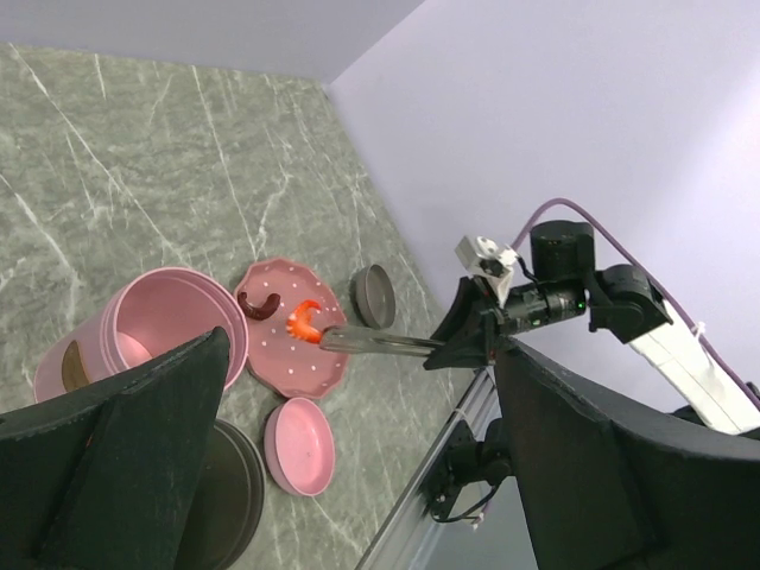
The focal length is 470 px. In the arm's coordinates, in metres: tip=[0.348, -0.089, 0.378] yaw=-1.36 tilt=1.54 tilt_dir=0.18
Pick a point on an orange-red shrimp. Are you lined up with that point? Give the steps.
Orange-red shrimp: at (299, 329)
Going straight down, the gripper lands at: (19, 505)
Gap right in the image ≈ 0.162 m
Gap up in the image ≈ 0.187 m
Image right, in the arm's axes = (cos(yaw), sin(yaw)) = (cos(-1.36), sin(-1.36)) = (0.209, -0.978)
Image up, in the arm's axes = (-sin(yaw), cos(yaw)) = (0.978, 0.209)
Move = gap right × image right + gap up × image up = 0.162 × (0.209, -0.978) + 0.187 × (0.978, 0.209) = (0.217, -0.119) m
New position = tip + move = (0.348, -0.089) + (0.217, -0.119) = (0.565, -0.208) m
Distance to move = √(0.217² + (-0.119)²) = 0.247 m
Lined up (within 0.02 m)? 0.247 ≥ 0.02, so no
